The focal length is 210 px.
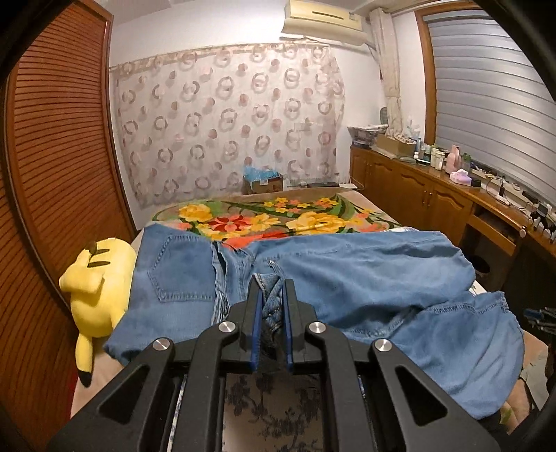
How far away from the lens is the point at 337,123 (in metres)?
2.11

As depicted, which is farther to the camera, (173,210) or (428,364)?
(173,210)

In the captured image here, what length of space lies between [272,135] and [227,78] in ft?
2.53

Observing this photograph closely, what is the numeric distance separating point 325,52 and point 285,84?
63.9cm

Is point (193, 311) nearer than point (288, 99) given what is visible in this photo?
Yes

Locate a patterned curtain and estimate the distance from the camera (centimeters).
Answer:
(226, 118), 186.7 centimeters

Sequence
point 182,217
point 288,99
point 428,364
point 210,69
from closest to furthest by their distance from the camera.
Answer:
point 428,364
point 182,217
point 210,69
point 288,99

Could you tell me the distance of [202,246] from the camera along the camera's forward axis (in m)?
0.41

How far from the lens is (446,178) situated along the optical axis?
4.016ft

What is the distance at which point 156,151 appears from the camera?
1853 mm

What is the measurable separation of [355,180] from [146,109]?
7.954ft

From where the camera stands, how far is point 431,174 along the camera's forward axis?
50.62 inches

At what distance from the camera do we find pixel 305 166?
2283 millimetres

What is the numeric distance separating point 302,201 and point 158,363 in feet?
4.86

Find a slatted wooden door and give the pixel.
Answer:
[52,156]

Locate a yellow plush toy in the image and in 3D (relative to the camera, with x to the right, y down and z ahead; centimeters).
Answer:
(97, 284), at (-47.9, 13.9, 43.5)

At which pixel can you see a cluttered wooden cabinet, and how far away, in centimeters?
[434, 194], 127.7 centimeters

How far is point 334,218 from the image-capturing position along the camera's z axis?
1244 millimetres

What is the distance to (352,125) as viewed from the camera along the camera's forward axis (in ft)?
7.07

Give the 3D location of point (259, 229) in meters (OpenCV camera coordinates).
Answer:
(-0.068, -0.022, 1.164)

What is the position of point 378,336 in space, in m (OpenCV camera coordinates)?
(0.153, 0.147, 0.259)
